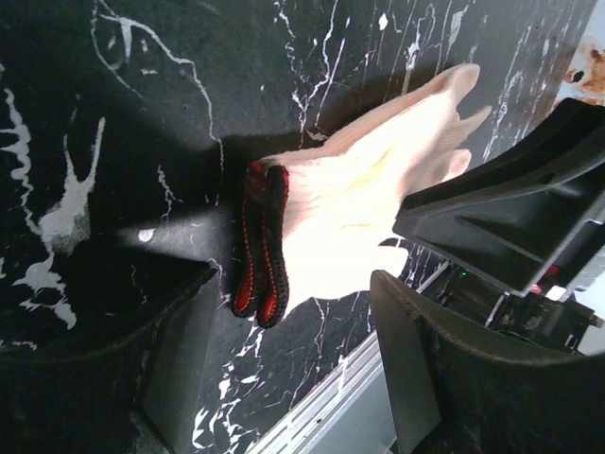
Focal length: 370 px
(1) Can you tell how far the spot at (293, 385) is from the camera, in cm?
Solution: 26.2 centimeters
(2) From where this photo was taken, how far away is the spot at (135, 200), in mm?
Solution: 112 millimeters
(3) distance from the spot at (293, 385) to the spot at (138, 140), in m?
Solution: 0.212 meters
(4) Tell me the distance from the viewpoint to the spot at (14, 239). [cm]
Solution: 9.2 centimeters
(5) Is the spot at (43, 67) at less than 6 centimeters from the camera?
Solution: No
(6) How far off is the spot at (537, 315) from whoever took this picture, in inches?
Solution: 15.8 inches
